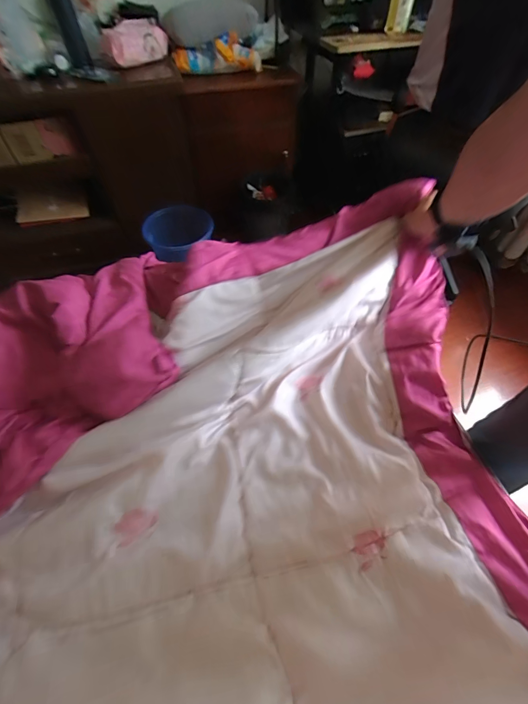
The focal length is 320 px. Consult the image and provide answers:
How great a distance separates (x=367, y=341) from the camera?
0.621m

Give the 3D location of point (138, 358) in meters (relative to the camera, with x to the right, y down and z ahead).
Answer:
(-0.202, 0.010, 0.515)

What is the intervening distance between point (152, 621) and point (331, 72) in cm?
162.3

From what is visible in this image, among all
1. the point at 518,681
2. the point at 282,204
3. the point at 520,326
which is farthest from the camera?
the point at 520,326

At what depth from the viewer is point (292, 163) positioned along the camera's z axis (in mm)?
1347

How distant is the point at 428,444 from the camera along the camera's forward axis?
0.558 metres

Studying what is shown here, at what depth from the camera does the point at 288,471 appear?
52.3 cm

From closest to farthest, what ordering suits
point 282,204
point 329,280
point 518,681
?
point 518,681 → point 329,280 → point 282,204

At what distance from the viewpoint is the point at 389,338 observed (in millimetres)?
581

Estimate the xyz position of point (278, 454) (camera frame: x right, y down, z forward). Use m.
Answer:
(0.024, 0.173, 0.538)

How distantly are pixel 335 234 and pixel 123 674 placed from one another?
774 millimetres

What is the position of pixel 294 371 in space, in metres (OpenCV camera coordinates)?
(0.059, 0.038, 0.620)

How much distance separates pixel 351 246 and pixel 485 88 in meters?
0.673

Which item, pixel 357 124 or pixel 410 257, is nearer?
pixel 410 257

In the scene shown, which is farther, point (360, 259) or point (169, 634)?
point (360, 259)

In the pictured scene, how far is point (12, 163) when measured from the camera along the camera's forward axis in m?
1.059

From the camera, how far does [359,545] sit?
46.0 cm

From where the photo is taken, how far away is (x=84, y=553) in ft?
1.453

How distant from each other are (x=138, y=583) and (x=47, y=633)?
0.396 ft

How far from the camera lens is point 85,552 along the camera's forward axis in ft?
1.456

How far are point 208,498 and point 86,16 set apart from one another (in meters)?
1.420

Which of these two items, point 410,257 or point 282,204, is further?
point 282,204

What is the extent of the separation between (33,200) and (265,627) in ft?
5.006
